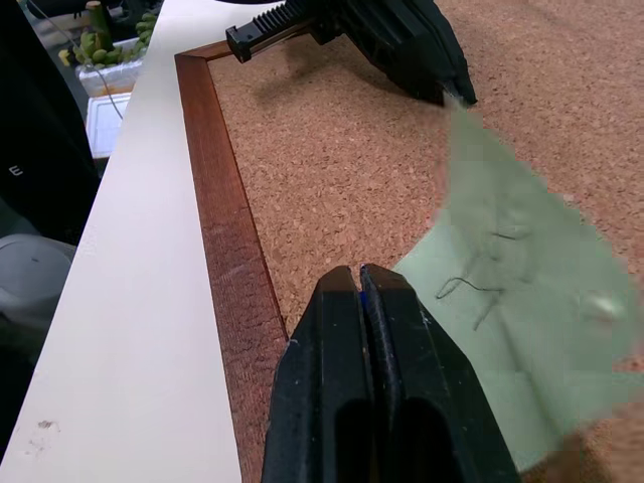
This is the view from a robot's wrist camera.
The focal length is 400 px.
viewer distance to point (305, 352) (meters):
0.068
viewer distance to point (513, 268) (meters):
0.108
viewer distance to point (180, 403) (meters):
0.110
